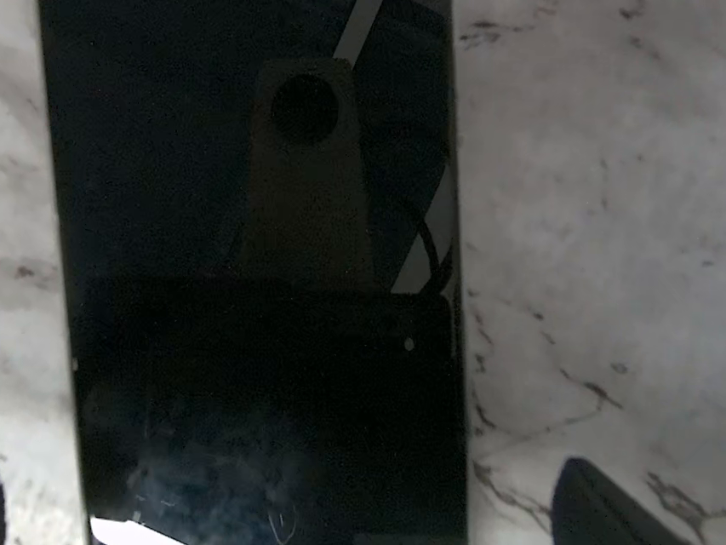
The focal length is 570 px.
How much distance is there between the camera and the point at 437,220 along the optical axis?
100 millimetres

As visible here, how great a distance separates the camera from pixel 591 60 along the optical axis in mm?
106

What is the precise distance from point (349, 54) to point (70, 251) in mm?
58

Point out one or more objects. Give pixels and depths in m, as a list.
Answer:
- black phone (246, 206): 0.096 m

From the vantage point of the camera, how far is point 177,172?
0.093 m

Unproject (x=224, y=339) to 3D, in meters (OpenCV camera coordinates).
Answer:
(-0.025, 0.010, 0.100)

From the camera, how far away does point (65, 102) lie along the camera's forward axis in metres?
0.088

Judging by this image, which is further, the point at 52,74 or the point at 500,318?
the point at 500,318

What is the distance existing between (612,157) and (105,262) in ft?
0.306

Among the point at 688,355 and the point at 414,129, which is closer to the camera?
the point at 414,129

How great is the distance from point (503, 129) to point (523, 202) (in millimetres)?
13

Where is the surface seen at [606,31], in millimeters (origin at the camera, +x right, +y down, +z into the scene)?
(43, -42, 105)

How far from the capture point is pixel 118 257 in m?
0.095

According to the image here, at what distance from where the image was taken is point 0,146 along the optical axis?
0.097 meters

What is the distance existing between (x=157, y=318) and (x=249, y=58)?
0.148 feet

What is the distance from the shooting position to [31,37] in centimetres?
9.3

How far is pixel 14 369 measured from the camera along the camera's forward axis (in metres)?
0.107
